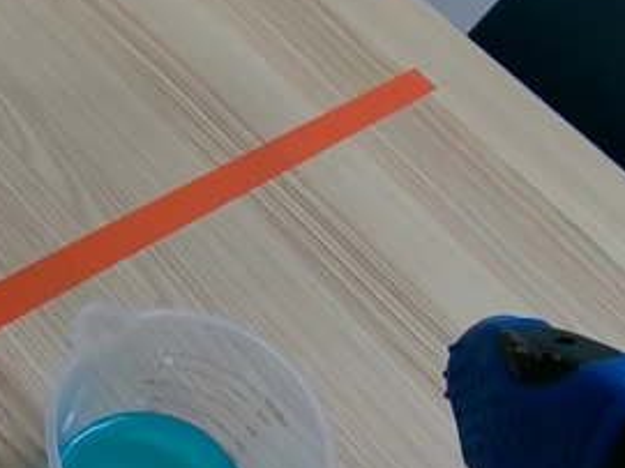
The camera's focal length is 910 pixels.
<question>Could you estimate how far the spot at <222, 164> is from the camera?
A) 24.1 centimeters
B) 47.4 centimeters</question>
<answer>B) 47.4 centimeters</answer>
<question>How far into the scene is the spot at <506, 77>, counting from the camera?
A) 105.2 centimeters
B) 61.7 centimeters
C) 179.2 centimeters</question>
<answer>B) 61.7 centimeters</answer>
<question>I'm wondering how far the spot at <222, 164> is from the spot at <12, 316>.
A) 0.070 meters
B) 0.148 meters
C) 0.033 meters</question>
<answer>B) 0.148 meters</answer>
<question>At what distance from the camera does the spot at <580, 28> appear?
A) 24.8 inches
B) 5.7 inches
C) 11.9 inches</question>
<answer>A) 24.8 inches</answer>
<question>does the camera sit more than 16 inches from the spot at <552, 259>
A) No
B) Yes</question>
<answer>B) Yes</answer>
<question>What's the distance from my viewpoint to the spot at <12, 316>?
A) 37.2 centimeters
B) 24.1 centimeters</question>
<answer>A) 37.2 centimeters</answer>
